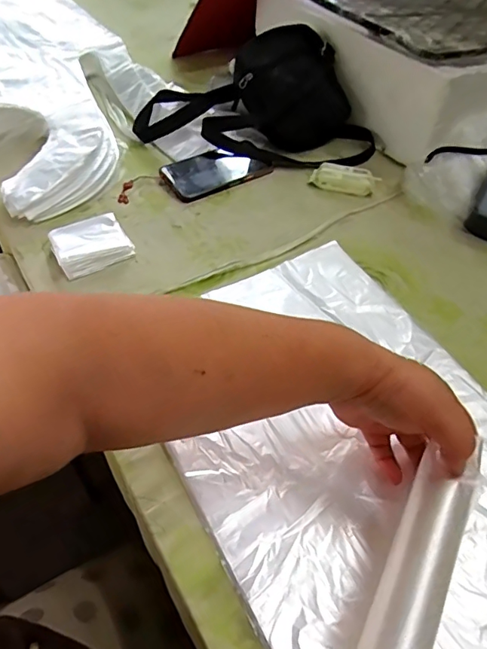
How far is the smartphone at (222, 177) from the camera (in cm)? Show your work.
Edges: (177, 198), (271, 166)
Real size parallel to the image plane ≈ 15.0 cm
Apparent size = √((271 - 177)² + (198 - 166)²) = 99 px
Focal length ≈ 480 px
Distance from the camera = focal length · real size / apparent size = 480 · 15.0 / 99 = 72.7 cm
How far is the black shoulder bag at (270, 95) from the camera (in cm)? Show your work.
Edges: (133, 129), (370, 131)
Real size parallel to the image plane ≈ 38.2 cm
Apparent size = √((370 - 133)² + (131 - 129)²) = 237 px
Distance from the camera = focal length · real size / apparent size = 480 · 38.2 / 237 = 77.4 cm
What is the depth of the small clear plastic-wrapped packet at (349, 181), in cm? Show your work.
Edges: (313, 170), (380, 181)
Real size parallel to the image plane ≈ 10.1 cm
Apparent size = √((380 - 313)² + (181 - 170)²) = 68 px
Distance from the camera = focal length · real size / apparent size = 480 · 10.1 / 68 = 71.3 cm
